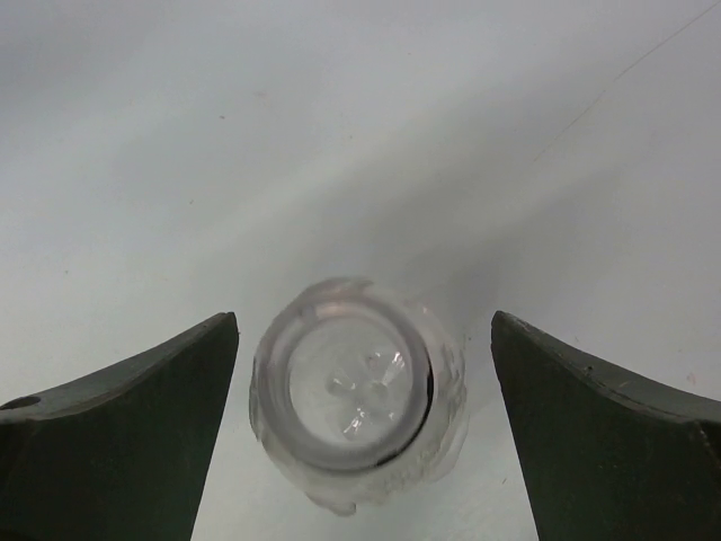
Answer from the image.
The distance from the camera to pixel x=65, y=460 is 66mm.
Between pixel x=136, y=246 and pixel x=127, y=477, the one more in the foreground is pixel x=127, y=477.
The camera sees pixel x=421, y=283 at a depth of 226mm.
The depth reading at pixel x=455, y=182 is 241mm.
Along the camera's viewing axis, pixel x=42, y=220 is 247mm out.
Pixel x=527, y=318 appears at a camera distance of 218mm.
